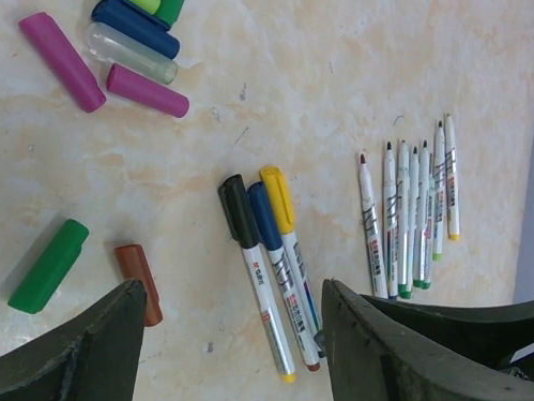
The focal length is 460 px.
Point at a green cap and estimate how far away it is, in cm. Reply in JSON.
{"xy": [46, 273], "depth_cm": 18.2}
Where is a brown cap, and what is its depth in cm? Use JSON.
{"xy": [132, 257], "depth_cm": 20.9}
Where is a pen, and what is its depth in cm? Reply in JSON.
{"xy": [232, 195], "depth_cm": 25.3}
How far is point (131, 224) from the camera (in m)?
0.22
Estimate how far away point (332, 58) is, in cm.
32.2
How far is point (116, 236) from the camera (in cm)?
21.4
